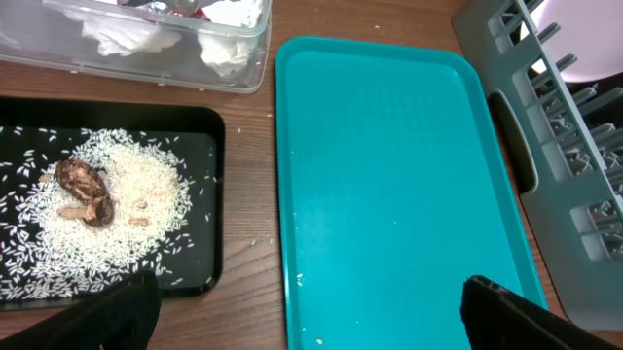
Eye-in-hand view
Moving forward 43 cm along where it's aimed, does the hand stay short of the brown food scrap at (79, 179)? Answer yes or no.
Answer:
No.
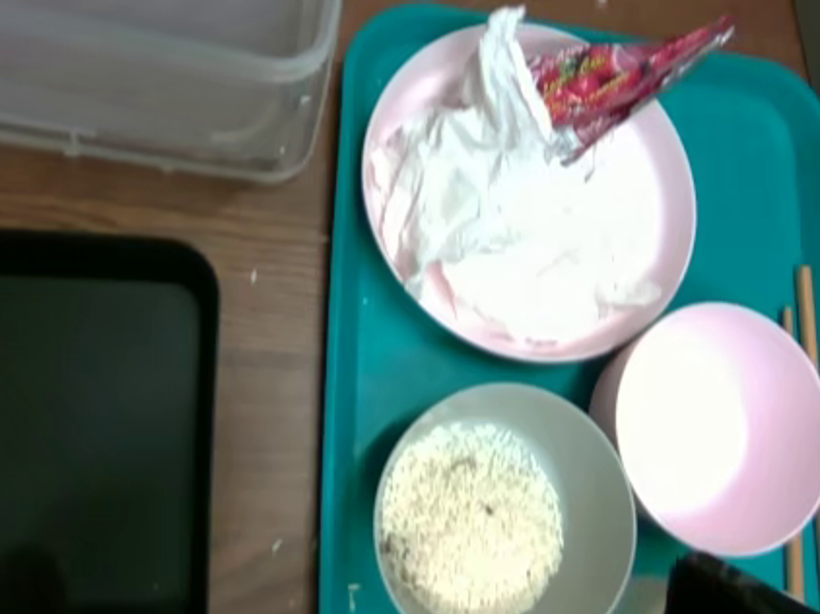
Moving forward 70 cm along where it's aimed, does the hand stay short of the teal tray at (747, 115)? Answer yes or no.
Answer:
No.
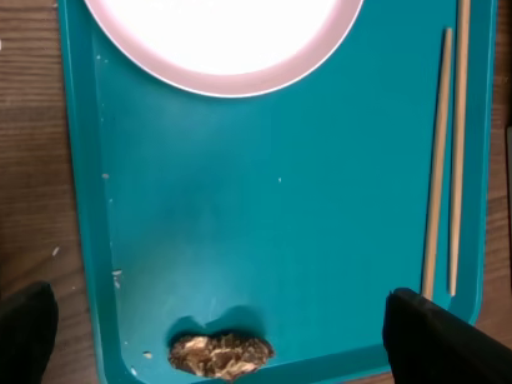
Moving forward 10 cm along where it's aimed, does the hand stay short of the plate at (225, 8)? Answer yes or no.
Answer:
Yes.
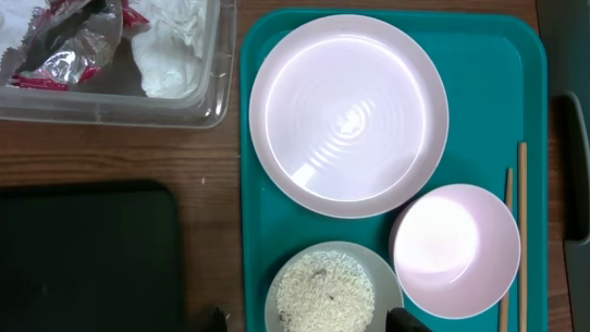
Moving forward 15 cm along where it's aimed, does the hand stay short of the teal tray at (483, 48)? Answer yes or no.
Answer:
Yes.
